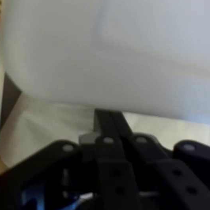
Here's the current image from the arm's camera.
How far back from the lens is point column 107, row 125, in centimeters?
about 14.7 centimeters
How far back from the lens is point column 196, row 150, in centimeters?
about 12.6 centimeters
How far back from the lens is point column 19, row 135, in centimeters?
about 19.9 centimeters
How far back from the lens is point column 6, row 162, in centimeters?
about 20.9 centimeters
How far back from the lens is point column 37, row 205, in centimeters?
about 10.2 centimeters
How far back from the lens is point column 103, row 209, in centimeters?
about 8.1 centimeters
